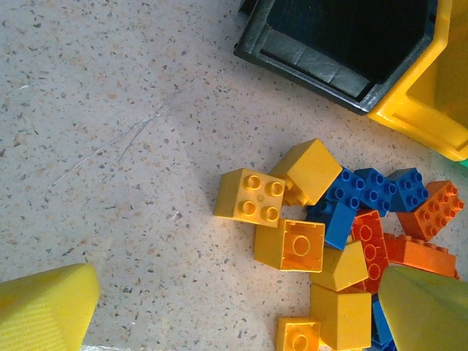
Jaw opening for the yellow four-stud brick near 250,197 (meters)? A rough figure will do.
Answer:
0.03
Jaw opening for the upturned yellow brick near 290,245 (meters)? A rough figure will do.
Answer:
0.03
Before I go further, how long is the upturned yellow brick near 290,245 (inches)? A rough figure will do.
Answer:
2
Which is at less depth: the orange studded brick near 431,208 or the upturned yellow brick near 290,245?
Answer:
upturned yellow brick
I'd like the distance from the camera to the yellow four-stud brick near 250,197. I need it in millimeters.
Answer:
175
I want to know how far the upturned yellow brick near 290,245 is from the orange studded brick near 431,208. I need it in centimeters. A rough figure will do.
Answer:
17
